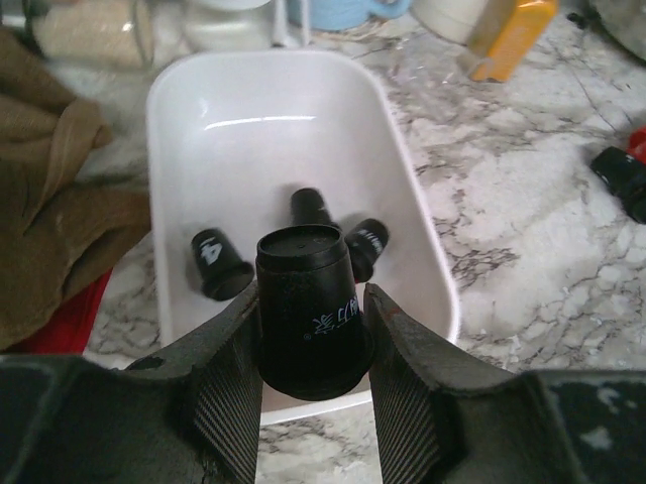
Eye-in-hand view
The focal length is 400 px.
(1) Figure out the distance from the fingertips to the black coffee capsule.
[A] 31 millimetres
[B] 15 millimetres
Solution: [A] 31 millimetres
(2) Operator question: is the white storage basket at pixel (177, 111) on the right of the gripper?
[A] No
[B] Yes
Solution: [A] No
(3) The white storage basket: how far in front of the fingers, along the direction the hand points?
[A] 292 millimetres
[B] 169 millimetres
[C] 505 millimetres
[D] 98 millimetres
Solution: [B] 169 millimetres
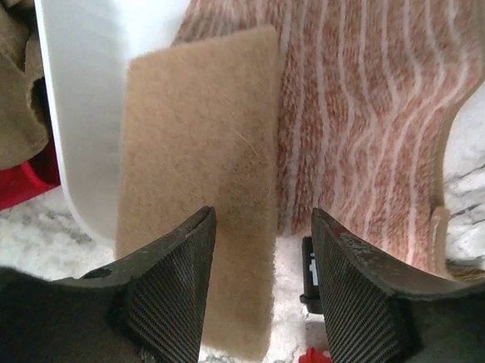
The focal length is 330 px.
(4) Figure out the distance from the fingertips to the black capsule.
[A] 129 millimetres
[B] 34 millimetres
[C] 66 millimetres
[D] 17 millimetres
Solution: [C] 66 millimetres
